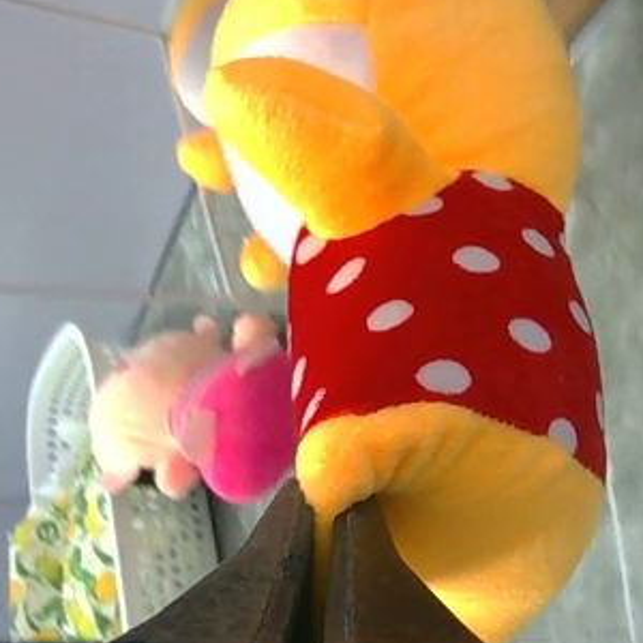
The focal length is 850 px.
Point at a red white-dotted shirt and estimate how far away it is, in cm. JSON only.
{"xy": [455, 305], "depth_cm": 14.1}
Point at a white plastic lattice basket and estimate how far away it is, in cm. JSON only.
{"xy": [159, 534], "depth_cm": 59.9}
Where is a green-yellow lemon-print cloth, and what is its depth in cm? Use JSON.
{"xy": [65, 560], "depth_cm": 66.9}
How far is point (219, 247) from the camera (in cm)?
62.8
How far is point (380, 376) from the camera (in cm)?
13.4
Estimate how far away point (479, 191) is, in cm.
16.1
